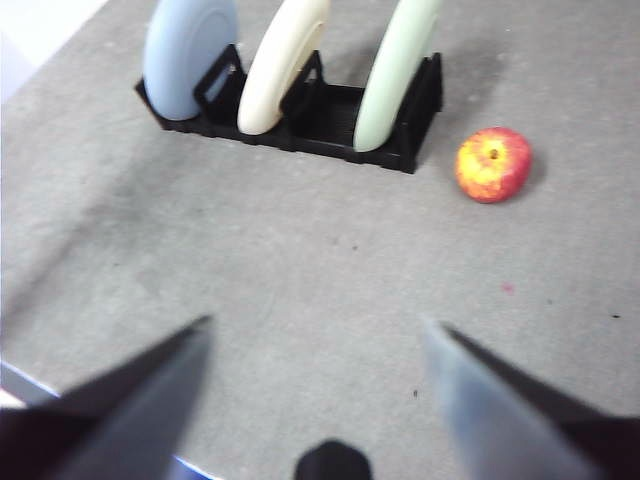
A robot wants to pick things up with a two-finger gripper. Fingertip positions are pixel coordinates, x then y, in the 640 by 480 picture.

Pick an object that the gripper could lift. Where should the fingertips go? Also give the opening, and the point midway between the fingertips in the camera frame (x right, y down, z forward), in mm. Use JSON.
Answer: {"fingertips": [[446, 169], [540, 171]], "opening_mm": 90, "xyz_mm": [167, -70, 460]}

